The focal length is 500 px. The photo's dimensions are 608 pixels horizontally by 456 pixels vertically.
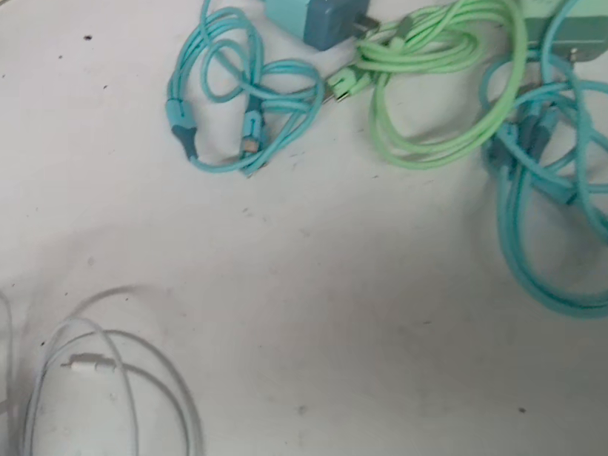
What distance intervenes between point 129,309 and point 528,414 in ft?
0.605

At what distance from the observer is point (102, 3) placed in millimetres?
335

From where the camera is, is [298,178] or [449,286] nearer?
[449,286]

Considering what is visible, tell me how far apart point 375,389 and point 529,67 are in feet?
0.568

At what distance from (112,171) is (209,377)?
12.9 cm

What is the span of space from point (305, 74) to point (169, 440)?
0.191 meters

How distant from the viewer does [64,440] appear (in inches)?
9.00

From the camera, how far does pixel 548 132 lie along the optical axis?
0.798 feet

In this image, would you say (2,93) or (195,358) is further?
(2,93)

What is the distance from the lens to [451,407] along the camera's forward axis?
8.68 inches

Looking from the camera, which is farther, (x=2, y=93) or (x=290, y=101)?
(x=2, y=93)

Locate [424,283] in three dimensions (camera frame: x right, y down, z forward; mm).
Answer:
(53, 24, 240)

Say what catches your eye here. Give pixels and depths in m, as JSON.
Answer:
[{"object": "green charger", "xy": [569, 0], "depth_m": 0.242}]

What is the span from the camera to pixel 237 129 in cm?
28.3

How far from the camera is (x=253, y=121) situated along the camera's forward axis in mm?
253

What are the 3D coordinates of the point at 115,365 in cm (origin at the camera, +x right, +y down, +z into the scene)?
(-9.5, 6.4, 24.0)

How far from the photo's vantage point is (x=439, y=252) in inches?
9.65

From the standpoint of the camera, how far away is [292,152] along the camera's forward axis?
0.273 meters
